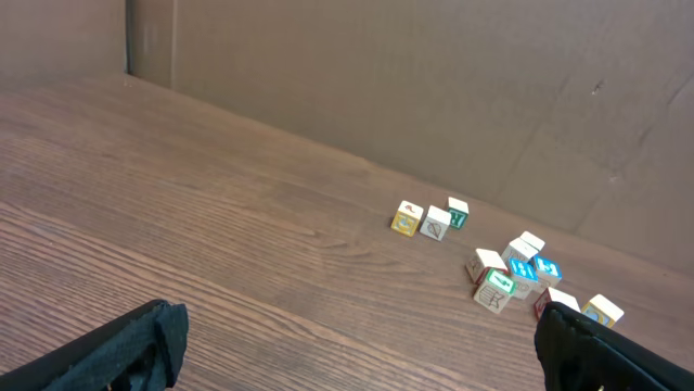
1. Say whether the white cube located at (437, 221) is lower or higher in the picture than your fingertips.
higher
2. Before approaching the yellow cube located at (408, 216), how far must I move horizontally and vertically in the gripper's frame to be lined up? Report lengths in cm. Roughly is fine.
8 to the right, then 15 down
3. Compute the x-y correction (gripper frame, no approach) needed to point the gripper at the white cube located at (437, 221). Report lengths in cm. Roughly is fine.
12 to the right, then 16 down
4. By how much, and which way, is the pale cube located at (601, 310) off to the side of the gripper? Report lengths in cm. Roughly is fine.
28 to the right
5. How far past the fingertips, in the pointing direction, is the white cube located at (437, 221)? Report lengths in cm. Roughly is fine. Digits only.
32
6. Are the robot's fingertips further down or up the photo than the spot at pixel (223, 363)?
up
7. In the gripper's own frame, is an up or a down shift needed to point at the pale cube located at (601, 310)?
down
